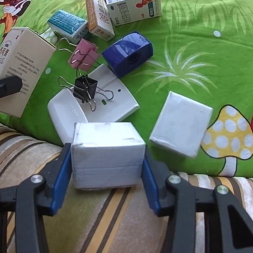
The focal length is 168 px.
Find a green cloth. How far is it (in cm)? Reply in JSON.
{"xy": [198, 42], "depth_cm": 17.0}
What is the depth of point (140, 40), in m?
0.164
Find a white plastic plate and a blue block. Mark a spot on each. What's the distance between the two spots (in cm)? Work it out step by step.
White plastic plate: at (117, 97), depth ≈ 17.6 cm
Blue block: at (127, 53), depth ≈ 16.3 cm
Difference in the image plane ≈ 4.5 cm
Depth difference = 17.6 − 16.3 = 1.3 cm
Straight-line distance = √(difference in the image plane² + depth difference²) = √(4.5² + 1.3²) = 4.7 cm
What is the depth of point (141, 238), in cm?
7.5
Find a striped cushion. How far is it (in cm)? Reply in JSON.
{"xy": [103, 219], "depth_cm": 8.8}
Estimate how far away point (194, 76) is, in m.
0.160
